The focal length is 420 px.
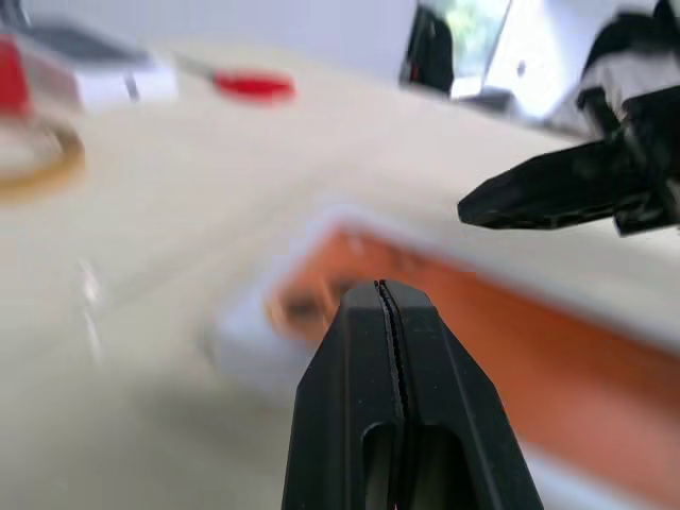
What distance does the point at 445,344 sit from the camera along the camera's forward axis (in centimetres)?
6.9

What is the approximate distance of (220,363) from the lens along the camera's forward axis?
161 millimetres

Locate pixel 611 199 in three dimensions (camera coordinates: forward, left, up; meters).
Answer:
(0.171, -0.112, 0.024)

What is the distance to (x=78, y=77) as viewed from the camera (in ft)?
1.11

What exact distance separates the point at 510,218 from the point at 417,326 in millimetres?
130

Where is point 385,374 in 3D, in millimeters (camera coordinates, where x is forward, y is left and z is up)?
(62, -7, -17)

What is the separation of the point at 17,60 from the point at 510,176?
0.37 metres

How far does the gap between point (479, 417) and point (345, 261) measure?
0.12m

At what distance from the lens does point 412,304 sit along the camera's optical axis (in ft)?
0.26

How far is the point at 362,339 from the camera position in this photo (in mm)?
68

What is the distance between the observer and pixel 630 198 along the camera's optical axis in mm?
170

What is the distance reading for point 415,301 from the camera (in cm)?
8.0

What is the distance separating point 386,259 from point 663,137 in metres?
0.12

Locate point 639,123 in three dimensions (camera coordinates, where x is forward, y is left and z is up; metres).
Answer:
(0.163, -0.118, 0.053)

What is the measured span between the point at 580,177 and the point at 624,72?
993 millimetres

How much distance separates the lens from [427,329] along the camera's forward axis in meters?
0.07

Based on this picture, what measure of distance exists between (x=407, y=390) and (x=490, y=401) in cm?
1.3

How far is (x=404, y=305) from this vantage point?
0.256 feet
